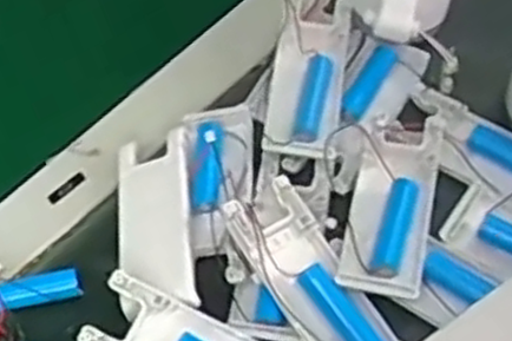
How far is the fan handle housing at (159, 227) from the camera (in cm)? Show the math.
Endpoints: (178, 126), (193, 306)
Actual span ≈ 9.3 cm
Span in pixels = √((193 - 178)² + (306 - 126)²) = 181 px
Focal length ≈ 870 px
Depth = focal length × actual span / span in pixels = 870 × 9.3 / 181 = 44.7 cm
